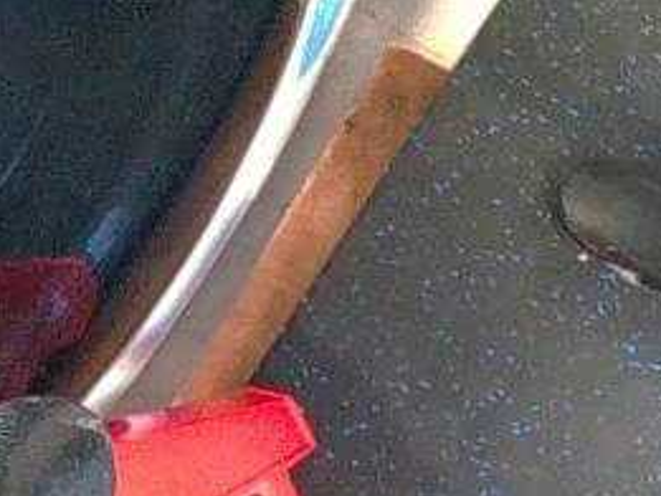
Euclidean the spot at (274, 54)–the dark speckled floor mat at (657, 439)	349 millimetres
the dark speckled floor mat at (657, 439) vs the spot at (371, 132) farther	the spot at (371, 132)
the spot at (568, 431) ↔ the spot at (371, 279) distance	167 millimetres
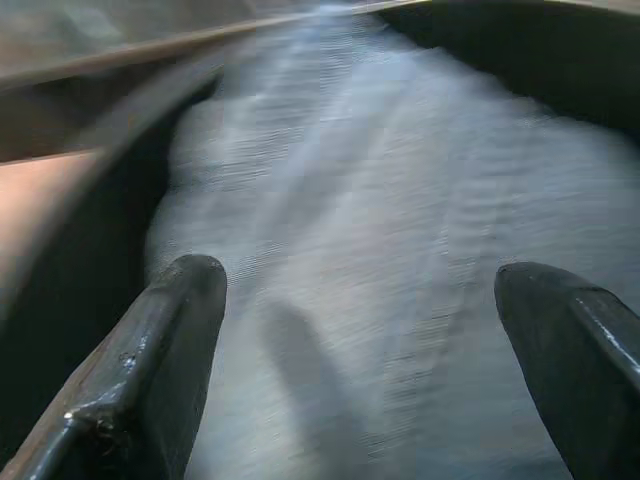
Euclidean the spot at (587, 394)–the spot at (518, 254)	84 millimetres
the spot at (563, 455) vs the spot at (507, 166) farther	the spot at (507, 166)
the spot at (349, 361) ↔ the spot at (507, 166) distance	101 millimetres
